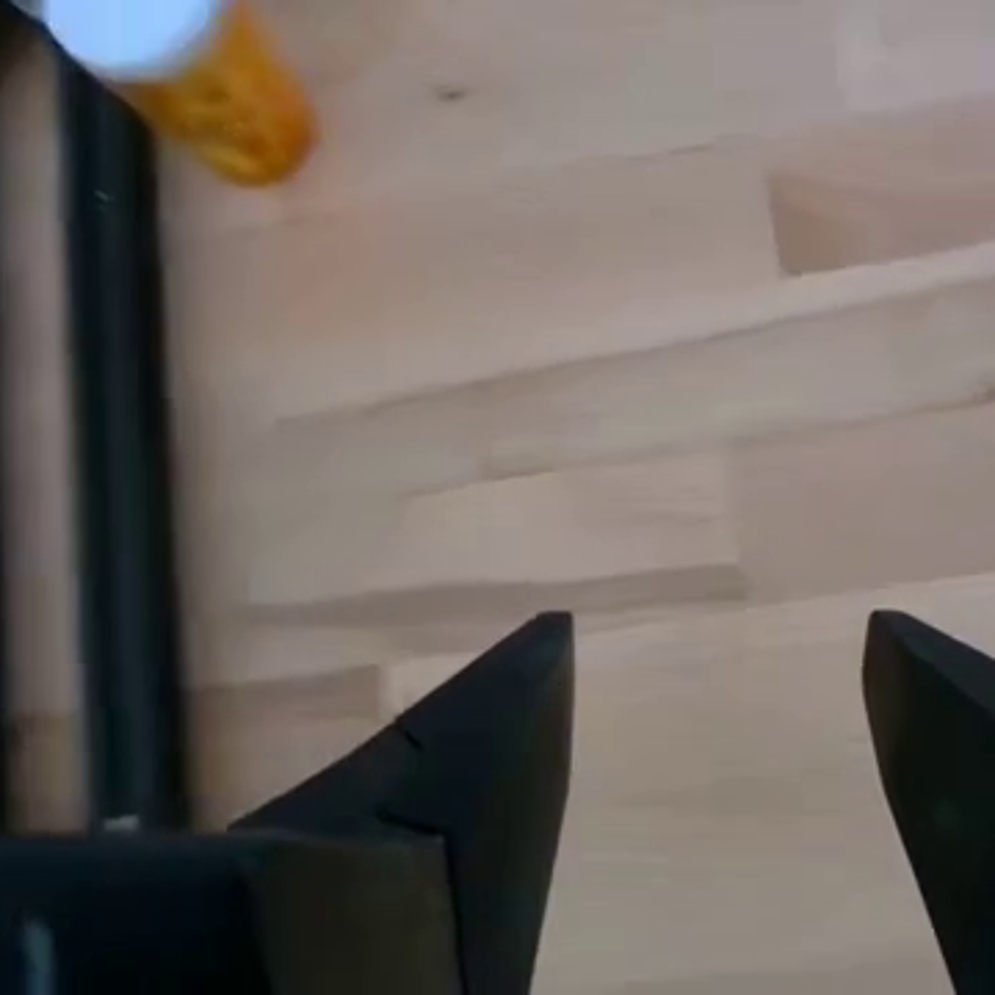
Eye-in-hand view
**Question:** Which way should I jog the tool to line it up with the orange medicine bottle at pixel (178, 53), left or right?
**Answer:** left

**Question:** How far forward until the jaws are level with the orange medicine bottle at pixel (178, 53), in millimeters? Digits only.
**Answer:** 152

